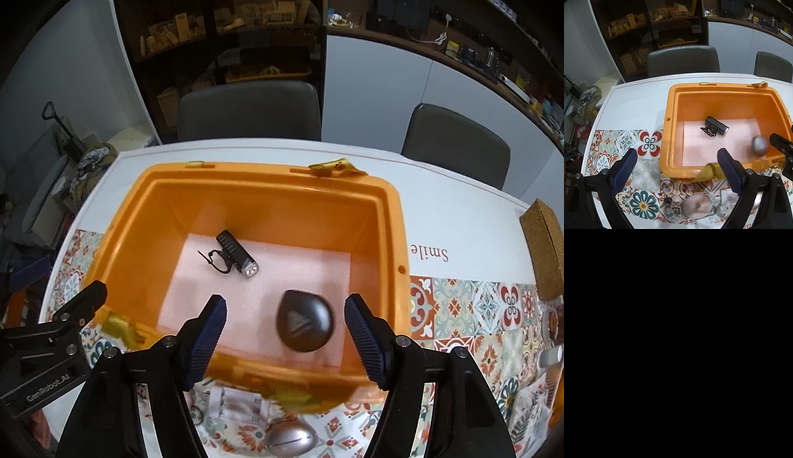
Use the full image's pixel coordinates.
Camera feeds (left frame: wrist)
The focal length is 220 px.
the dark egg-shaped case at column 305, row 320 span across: 2.3 inches
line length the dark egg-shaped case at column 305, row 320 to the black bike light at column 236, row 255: 4.9 inches
